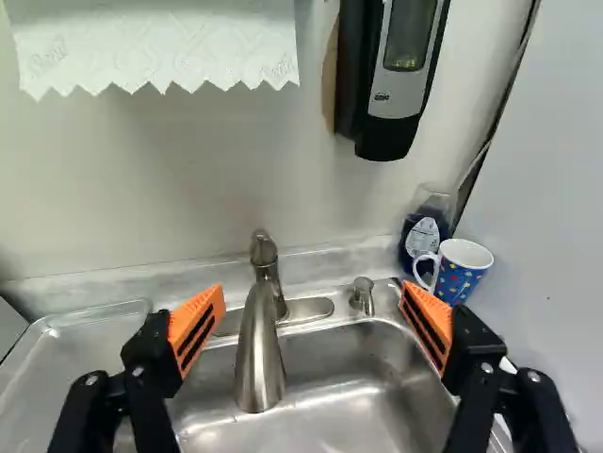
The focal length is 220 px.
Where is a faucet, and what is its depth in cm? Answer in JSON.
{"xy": [258, 365], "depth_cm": 21.0}
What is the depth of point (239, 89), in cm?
33.0
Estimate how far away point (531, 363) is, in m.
0.35
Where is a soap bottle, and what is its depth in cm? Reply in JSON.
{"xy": [426, 228], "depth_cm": 45.2}
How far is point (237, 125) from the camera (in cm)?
35.7
